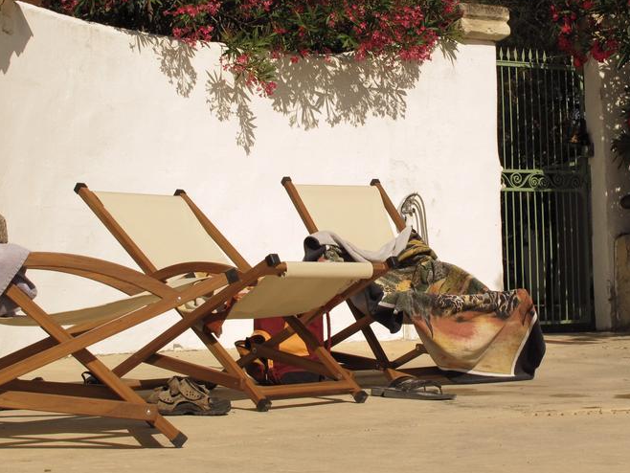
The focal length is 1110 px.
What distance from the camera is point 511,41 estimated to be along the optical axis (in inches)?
457

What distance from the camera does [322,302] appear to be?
15.0 feet

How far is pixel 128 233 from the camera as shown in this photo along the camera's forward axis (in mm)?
4492

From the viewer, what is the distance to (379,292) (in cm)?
501

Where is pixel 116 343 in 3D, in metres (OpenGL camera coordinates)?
(-1.21, -0.65, -6.91)

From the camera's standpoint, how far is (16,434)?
3.82 m

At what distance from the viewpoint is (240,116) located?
744cm

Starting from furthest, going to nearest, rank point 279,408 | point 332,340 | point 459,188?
point 459,188, point 332,340, point 279,408

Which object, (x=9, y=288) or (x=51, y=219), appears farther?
(x=51, y=219)

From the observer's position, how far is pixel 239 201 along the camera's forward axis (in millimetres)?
7406

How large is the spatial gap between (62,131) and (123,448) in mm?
3728

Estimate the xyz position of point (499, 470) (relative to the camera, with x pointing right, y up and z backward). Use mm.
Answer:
(479, -607, -2898)

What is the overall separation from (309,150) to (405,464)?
4.78m

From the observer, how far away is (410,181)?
791 centimetres

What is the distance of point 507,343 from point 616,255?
3516 millimetres

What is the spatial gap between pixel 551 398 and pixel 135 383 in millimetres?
1714

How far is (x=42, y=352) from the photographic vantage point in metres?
3.45

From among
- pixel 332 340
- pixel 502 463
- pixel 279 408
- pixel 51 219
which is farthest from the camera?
pixel 51 219

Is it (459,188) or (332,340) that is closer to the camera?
(332,340)

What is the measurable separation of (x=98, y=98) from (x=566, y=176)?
12.2 ft

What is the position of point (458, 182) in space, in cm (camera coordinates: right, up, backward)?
(104, 39, -804)

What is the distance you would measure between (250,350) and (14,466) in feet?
6.24

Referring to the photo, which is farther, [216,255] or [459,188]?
[459,188]
